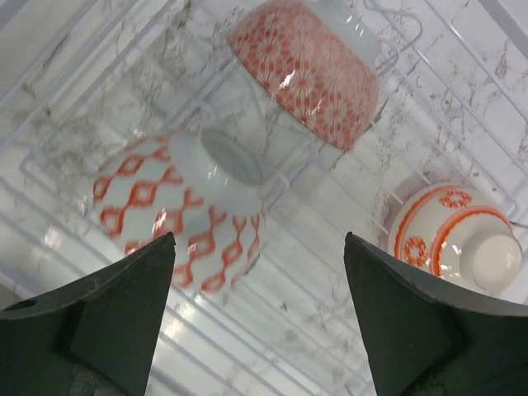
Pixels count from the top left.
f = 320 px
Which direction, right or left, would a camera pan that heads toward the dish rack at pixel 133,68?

Left.

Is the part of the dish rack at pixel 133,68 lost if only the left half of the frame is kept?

No.

